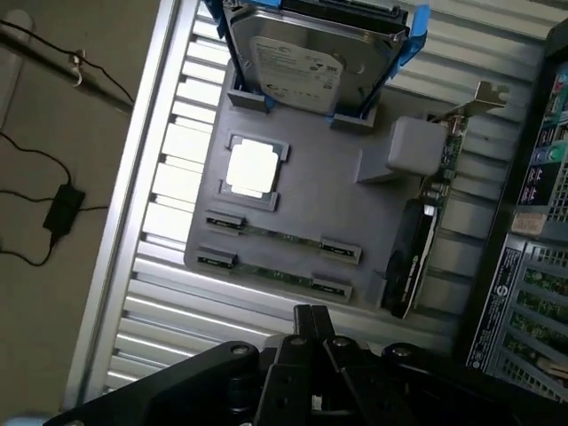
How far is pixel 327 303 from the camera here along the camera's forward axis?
34.2cm

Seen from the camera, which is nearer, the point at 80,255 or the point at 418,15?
the point at 418,15

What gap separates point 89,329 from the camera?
0.348 meters

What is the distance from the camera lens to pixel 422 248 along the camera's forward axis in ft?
0.840

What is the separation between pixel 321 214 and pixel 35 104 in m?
1.307

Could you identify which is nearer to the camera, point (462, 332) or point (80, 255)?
point (462, 332)

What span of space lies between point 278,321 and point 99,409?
0.279 m

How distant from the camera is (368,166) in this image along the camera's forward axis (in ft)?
0.938

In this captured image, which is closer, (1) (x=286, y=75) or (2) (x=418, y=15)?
(2) (x=418, y=15)

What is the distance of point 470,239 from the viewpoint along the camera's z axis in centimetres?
33.8

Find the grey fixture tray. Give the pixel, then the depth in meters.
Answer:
[311,194], 0.330 meters

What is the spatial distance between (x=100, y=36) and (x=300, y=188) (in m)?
1.227

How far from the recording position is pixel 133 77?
1186 millimetres

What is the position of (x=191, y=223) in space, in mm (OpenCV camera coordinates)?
(-89, 6, 337)

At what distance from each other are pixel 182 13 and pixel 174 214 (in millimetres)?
197

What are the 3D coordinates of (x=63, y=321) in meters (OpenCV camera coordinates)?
(-0.781, 0.372, 1.229)

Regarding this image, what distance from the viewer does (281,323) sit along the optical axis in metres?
0.344

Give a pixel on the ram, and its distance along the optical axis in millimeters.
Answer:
(273, 272), 335 millimeters

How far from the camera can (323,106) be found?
29.9 centimetres
